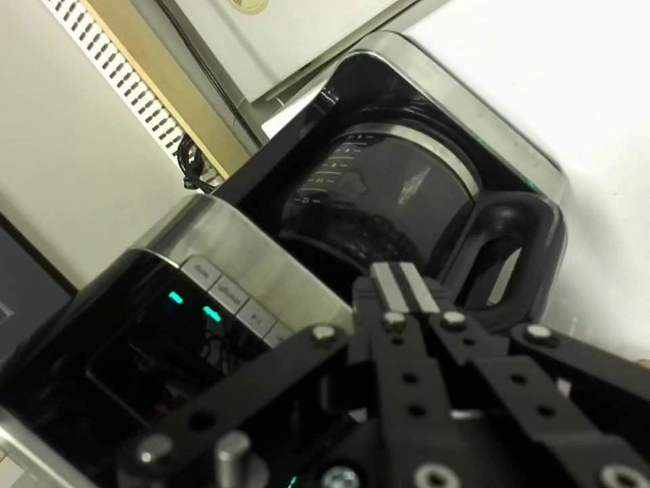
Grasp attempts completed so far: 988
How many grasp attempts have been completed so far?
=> 988 grasp attempts
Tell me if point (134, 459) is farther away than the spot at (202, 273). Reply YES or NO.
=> NO
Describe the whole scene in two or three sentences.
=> A black and silver coffee maker with a glass carafe sits on a white surface, seen at a tilt. The dark jaws of a gripper reach in from the bottom of the view. Behind the machine are a pale wall, a wood-coloured strip and some black cable.
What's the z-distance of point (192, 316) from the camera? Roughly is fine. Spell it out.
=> twenty centimetres
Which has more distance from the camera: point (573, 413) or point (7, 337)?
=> point (7, 337)
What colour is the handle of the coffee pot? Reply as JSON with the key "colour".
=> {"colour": "black"}
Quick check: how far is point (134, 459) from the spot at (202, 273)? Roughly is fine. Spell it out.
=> thirteen centimetres
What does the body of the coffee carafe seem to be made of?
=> It seems to be made of glass.
